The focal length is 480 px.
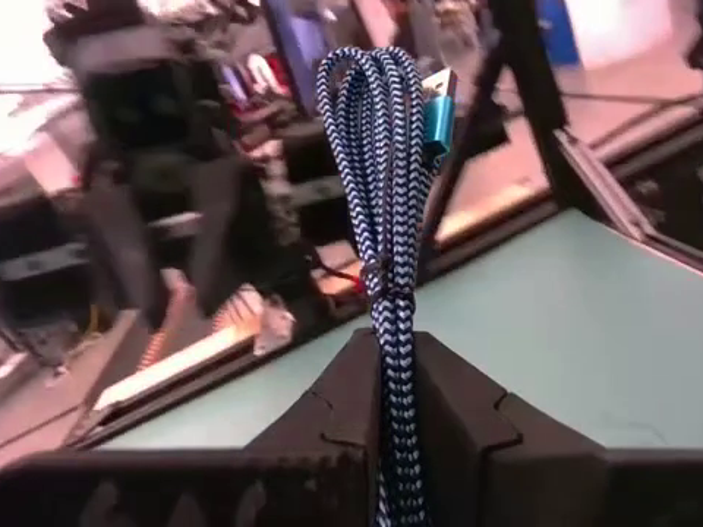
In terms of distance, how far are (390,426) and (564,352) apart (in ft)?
1.178

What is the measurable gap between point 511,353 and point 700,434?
0.512 ft

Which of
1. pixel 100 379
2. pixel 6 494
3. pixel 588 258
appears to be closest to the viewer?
pixel 6 494

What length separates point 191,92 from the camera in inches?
8.90

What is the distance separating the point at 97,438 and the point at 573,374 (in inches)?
23.34

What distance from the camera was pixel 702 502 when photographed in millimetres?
36

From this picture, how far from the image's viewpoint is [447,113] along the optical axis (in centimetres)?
11.9

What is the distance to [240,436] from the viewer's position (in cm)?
50.5

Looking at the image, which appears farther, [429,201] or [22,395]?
[22,395]

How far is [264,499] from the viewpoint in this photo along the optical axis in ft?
0.115

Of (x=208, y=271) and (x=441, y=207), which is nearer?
(x=208, y=271)

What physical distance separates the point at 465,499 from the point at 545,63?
0.539 m

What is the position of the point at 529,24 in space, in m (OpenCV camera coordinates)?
(0.182, -0.245, 0.485)

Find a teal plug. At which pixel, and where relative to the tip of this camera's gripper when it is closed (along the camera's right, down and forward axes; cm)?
[438, 117], offset (1.2, -5.6, 0.9)

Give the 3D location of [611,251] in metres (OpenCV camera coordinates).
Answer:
(0.266, -0.013, 0.484)

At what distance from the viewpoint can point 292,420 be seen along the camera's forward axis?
0.213 ft

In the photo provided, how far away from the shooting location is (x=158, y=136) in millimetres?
230

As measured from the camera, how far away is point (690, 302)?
38.1 centimetres
